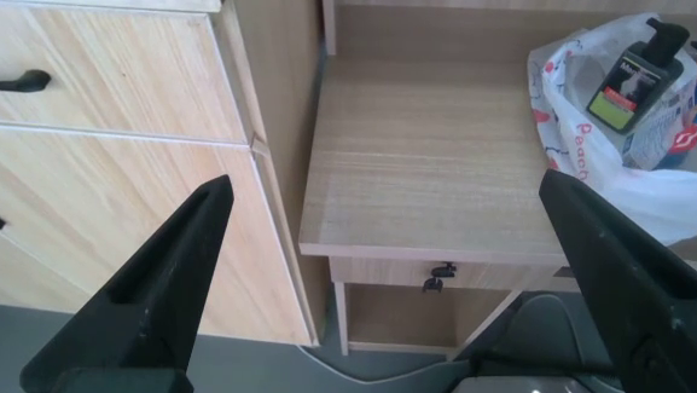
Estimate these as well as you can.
From the camera's viewpoint, the closer of the point at (476, 33) and the point at (265, 40) is the point at (265, 40).
From the camera's viewpoint, the closer of the point at (430, 352) and the point at (494, 137) is the point at (494, 137).
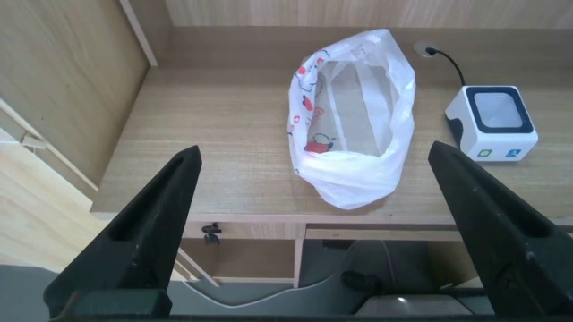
From the camera's viewpoint, the closer of the point at (543, 111) and the point at (140, 221) is the point at (140, 221).
From the camera's viewpoint, the closer of the point at (321, 299) and the point at (280, 72) is the point at (280, 72).
